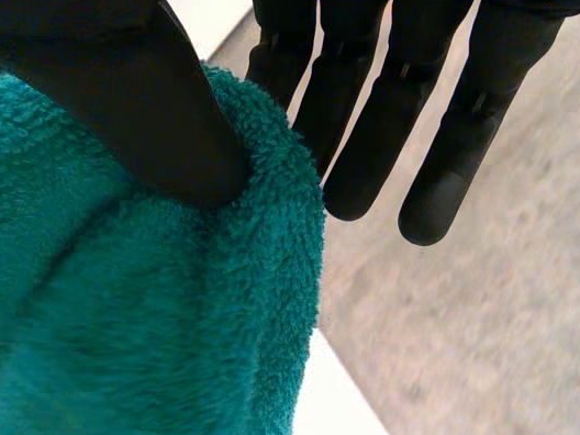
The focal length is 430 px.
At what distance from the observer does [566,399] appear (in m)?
0.539

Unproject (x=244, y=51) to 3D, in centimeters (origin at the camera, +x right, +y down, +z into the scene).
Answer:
(-9.7, -35.4, 93.1)

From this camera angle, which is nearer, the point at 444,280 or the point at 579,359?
the point at 579,359

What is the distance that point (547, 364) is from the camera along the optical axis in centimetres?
55.7

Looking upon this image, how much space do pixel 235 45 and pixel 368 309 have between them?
627mm

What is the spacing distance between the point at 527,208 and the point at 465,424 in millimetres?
316

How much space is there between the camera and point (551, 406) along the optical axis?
54.5cm

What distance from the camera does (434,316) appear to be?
63.9 cm

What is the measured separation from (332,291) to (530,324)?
29.7cm

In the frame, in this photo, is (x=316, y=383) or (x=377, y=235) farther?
(x=377, y=235)

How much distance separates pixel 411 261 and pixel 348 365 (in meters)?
0.195

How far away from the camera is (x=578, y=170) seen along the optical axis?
1.906 feet

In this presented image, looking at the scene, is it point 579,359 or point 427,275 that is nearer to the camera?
point 579,359

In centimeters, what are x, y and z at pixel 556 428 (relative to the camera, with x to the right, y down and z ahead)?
(34.1, 27.1, 53.8)

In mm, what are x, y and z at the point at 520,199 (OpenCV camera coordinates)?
(327, -26, 611)

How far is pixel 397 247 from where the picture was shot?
68.7 centimetres

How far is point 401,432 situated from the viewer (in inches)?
24.81

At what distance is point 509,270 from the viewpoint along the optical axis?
60.1 centimetres

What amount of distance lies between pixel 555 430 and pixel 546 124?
0.412 m

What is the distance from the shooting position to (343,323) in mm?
708

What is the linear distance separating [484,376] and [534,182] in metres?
0.280
